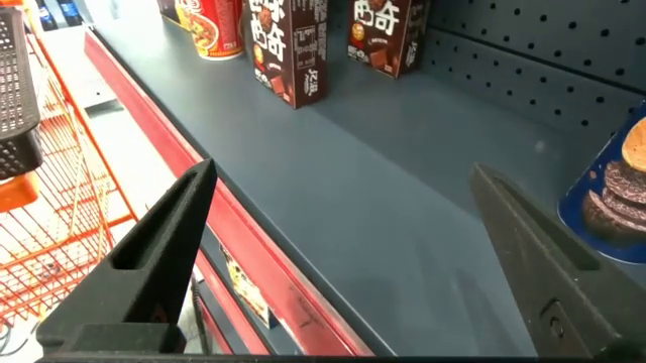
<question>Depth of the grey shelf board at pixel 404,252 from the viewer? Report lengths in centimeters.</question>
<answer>23.2cm.</answer>
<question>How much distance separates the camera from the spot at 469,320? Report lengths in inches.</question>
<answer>7.8in.</answer>
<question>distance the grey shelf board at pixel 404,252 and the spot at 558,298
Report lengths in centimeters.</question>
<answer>15.6cm.</answer>
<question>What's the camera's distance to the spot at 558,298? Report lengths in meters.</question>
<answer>0.078m.</answer>
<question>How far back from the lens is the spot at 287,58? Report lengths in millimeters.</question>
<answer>330mm.</answer>
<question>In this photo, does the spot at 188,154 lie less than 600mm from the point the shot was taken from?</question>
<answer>Yes.</answer>
